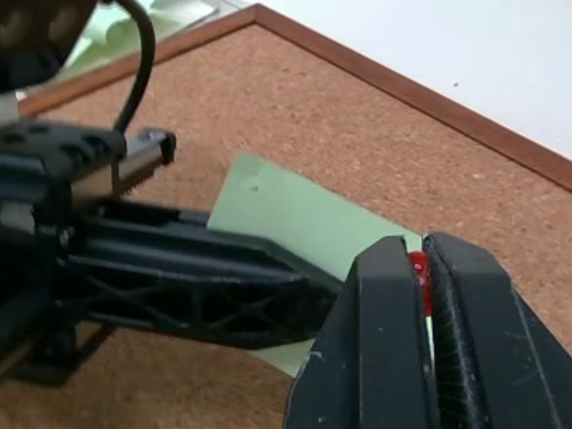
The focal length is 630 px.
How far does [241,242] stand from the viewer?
0.154 metres

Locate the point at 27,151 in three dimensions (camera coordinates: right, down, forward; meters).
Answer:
(-0.059, -0.015, 0.148)

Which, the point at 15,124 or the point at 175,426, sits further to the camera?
the point at 175,426

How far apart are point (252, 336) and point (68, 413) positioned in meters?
0.090

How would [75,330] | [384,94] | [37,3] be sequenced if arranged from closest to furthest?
[37,3] → [75,330] → [384,94]

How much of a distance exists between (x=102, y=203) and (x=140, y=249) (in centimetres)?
2.3

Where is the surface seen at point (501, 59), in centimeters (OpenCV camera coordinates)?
(13.4, -9.7, 37.4)

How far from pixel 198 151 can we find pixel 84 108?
0.075m

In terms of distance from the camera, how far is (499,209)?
0.862ft

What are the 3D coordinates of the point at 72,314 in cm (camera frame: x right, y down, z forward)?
(-5.0, 2.4, 15.4)

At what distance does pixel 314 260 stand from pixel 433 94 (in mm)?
203

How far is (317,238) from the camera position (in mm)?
157

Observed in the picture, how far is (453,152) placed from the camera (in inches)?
11.55

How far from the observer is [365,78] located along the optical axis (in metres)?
0.342

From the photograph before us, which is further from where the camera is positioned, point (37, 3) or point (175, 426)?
point (175, 426)

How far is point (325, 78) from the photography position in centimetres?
34.7

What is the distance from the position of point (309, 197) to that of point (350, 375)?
10.0 centimetres

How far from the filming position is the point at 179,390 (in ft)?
0.690

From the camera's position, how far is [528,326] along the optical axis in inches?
2.73

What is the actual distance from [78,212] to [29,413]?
0.290ft

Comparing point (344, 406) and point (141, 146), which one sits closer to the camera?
point (344, 406)

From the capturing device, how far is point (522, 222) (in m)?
0.256

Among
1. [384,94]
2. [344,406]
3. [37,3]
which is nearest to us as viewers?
[344,406]
